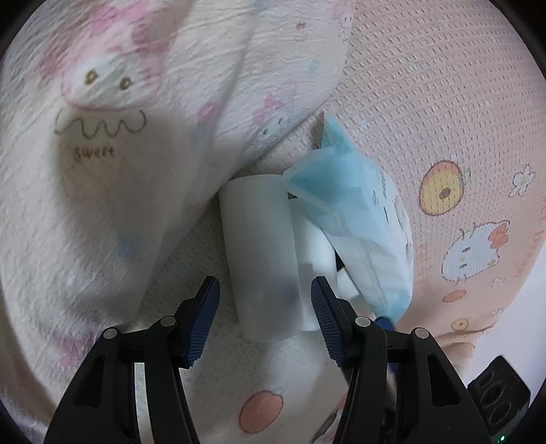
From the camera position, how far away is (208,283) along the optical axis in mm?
97

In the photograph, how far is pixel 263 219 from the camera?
10.2 cm

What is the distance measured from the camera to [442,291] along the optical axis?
27.3cm

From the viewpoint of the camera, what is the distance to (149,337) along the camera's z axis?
0.059 metres

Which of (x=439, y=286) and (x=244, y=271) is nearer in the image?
(x=244, y=271)

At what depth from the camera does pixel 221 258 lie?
11.6cm

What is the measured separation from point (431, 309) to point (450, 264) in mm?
155

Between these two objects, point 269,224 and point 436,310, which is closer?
point 269,224

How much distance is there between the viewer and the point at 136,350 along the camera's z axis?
2.18 inches

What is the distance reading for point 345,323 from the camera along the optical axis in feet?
0.245

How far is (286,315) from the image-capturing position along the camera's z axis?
4.18 inches

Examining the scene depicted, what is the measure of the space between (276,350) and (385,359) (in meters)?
0.096

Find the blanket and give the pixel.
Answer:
(112,143)

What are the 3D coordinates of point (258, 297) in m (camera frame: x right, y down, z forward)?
(-0.006, 0.037, 0.104)

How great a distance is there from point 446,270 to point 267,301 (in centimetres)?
29.7

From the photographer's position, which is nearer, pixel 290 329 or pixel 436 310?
pixel 290 329

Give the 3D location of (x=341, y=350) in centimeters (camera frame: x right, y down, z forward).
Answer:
(2.6, 4.6, 6.5)

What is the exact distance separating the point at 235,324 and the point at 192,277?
0.040 meters

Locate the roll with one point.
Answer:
(262, 252)
